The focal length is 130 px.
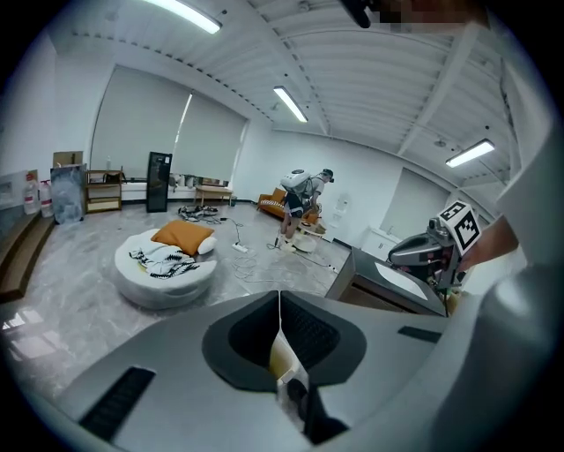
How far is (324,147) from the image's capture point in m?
3.337

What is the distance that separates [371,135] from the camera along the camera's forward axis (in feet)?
8.134

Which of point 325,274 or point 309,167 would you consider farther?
point 309,167

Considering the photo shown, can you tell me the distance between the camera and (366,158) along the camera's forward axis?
2.890 meters

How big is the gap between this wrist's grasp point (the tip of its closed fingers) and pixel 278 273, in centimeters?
161.3

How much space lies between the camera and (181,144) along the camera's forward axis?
7.534ft

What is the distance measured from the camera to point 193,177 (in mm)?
2718

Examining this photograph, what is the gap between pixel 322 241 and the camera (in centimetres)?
330.0

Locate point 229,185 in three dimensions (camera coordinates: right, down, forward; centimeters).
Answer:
(-152.3, -131.4, 387.8)

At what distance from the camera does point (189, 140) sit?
7.862 ft

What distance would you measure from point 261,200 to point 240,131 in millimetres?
2136

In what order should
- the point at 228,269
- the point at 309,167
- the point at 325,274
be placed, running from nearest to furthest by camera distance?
the point at 228,269 → the point at 325,274 → the point at 309,167

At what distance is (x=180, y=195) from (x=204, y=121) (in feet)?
6.115

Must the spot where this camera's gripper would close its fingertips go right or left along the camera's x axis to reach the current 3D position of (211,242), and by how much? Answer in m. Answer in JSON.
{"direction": "left", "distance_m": 0.623}

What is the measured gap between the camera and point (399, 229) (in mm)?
2718

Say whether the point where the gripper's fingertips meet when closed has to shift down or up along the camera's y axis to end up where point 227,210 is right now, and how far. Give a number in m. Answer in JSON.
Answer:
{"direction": "up", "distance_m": 0.496}

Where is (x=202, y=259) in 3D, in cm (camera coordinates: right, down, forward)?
(-67.6, 27.2, 106.9)

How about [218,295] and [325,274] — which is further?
[325,274]

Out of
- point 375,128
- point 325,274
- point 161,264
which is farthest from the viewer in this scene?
point 375,128

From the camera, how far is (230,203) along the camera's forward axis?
11.542 feet

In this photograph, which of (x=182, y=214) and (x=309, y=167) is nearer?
(x=182, y=214)

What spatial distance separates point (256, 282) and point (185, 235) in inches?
33.75

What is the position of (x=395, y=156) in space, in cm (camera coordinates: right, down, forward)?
(297.7, -183.4, 251.8)

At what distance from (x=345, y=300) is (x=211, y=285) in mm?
1119

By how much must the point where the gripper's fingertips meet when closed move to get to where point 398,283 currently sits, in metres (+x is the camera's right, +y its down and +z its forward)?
(0.751, 0.298, 0.528)

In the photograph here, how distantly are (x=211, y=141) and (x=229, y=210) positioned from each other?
1.845 metres

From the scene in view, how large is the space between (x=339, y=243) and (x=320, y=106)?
11.149 ft
